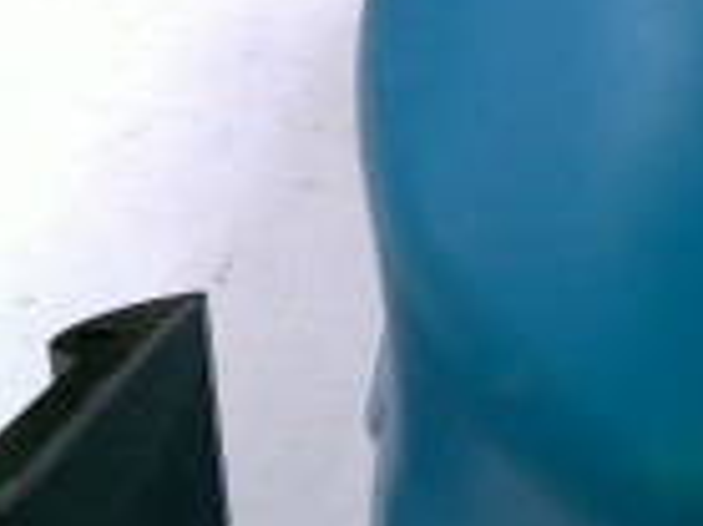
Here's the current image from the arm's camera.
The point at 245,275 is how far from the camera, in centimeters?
27.9 cm.

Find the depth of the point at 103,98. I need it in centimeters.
33.3 cm.

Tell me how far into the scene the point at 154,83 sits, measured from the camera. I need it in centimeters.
34.0 cm.

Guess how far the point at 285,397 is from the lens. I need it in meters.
0.249 m.

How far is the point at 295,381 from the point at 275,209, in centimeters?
6.2 cm.

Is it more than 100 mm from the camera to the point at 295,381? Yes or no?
Yes.

